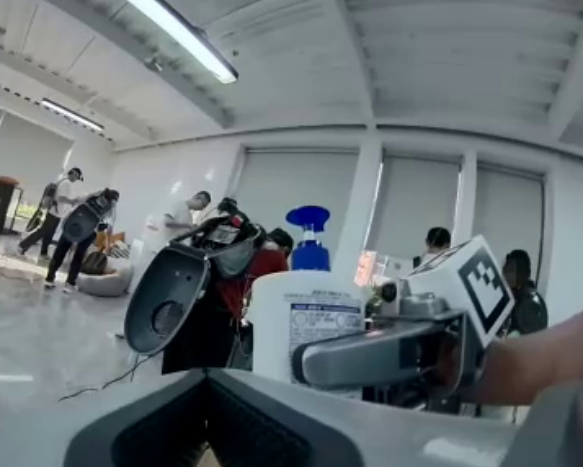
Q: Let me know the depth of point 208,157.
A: 3.42 m
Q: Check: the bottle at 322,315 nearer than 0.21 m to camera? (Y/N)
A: Y
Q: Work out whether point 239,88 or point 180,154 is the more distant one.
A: point 180,154
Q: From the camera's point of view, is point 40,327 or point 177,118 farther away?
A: point 177,118
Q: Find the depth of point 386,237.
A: 2.47 m
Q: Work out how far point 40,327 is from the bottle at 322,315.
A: 2.24 m
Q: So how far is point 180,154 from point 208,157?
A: 0.69 m
